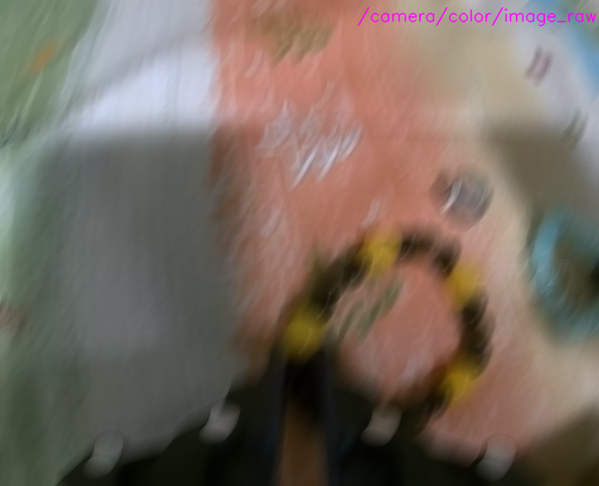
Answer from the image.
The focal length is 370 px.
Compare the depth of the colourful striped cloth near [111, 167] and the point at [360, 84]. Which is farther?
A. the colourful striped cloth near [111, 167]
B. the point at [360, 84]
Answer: B
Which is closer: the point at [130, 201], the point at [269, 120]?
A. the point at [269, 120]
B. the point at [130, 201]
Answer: B
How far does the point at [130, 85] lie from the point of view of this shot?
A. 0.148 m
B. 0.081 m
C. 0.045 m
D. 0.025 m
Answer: A
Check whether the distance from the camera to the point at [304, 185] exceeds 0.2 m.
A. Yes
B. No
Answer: B
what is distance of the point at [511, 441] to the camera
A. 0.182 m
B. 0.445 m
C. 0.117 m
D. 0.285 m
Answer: C
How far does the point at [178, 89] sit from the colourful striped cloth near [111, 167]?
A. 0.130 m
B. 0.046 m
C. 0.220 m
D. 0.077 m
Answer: B
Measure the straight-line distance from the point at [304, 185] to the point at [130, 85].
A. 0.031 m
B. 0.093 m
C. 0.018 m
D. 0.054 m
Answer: B
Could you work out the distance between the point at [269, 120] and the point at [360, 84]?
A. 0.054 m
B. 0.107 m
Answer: A
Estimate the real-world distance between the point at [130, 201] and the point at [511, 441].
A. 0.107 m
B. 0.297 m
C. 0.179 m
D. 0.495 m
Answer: C
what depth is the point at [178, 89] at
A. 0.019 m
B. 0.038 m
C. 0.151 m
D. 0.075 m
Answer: C
